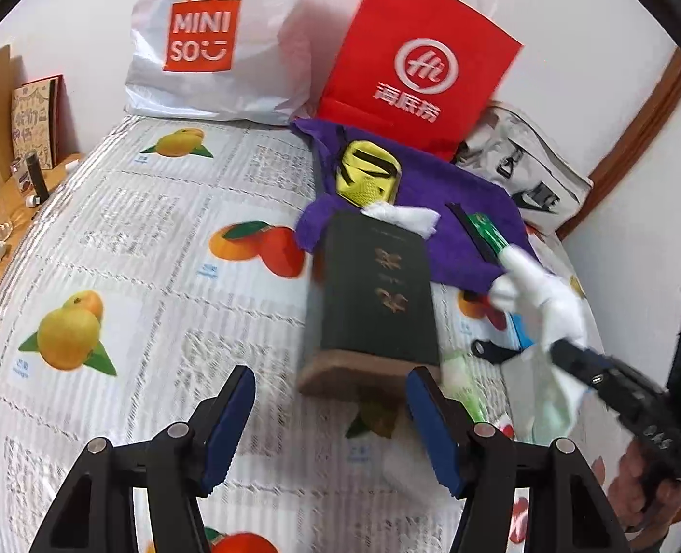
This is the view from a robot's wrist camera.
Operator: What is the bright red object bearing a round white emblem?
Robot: A shopping bag.
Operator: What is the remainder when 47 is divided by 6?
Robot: The remainder when 47 is divided by 6 is 5.
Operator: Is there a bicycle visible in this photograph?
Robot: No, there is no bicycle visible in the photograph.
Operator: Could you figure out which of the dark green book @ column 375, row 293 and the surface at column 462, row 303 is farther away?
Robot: The surface at column 462, row 303
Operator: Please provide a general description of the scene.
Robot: The photograph shows a cluttered surface with a covering printed with text and fruit, on which several bags and small items rest. A dark, block-shaped object with gold-coloured characters is near the centre, close to a purple cloth. Two black gripper arms are visible in the foreground, and part of a hand appears at the right edge.
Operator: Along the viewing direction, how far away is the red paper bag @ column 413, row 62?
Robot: 31.4 centimeters
